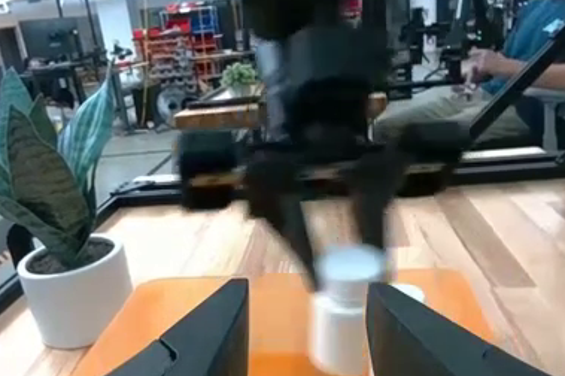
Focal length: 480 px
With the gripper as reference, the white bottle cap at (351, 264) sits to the right.
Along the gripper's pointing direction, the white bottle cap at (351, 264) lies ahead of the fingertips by 0.154 m.
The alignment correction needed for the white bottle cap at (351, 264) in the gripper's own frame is 0.035 m to the right and 0.061 m down.
